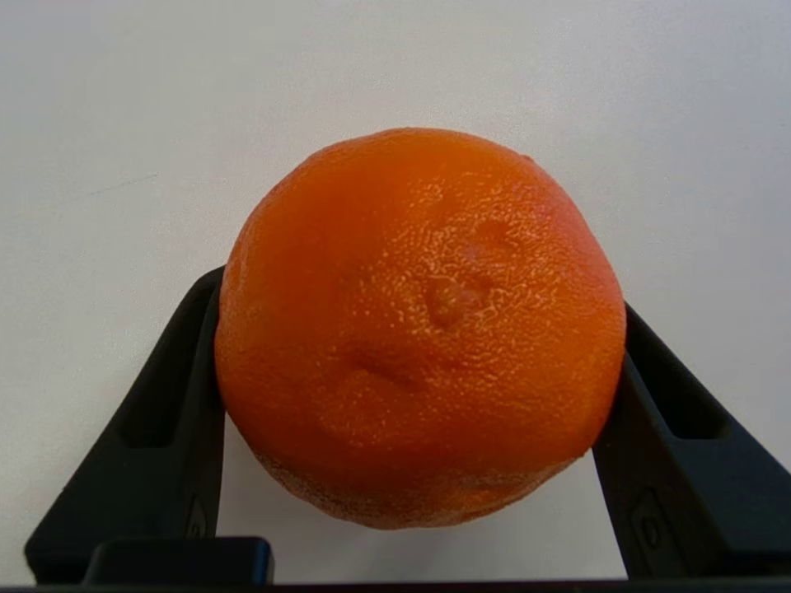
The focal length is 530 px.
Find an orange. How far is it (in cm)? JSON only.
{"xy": [422, 330], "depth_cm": 6.8}
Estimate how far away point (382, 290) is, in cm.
6.9
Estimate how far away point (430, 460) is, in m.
0.069
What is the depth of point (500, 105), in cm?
15.9
